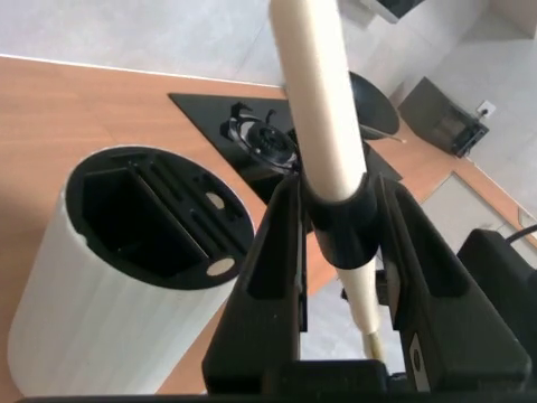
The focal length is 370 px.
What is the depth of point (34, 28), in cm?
58.7
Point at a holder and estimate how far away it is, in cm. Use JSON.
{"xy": [114, 279], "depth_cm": 22.6}
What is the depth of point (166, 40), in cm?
77.4
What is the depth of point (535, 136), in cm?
196.4
